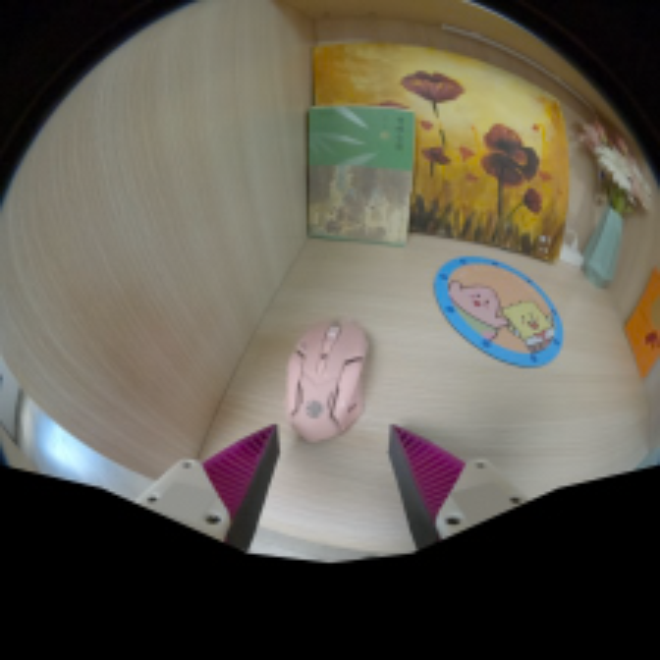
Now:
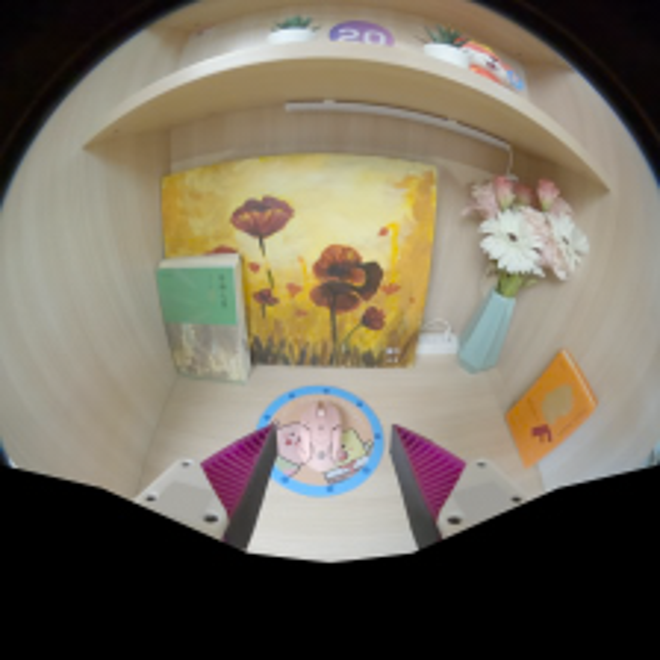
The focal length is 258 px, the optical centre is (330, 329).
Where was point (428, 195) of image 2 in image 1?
[558, 116]
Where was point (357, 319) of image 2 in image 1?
[520, 197]
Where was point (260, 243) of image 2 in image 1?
[434, 106]
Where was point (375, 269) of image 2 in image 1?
[533, 155]
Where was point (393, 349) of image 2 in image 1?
[546, 237]
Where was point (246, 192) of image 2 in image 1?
[416, 66]
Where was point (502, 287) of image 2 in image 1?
[614, 204]
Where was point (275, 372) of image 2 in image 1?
[435, 241]
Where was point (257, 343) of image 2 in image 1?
[420, 204]
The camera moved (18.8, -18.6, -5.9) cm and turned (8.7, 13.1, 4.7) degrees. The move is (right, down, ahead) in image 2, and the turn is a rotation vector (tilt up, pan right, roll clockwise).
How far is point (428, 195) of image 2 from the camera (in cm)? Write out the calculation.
In image 1: (558, 116)
Lens distortion: too large to triangulate
Depth by eye ≈ 36.2 cm
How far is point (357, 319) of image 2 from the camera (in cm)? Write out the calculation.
In image 1: (520, 197)
Lens distortion: too large to triangulate
Depth by eye ≈ 47.3 cm
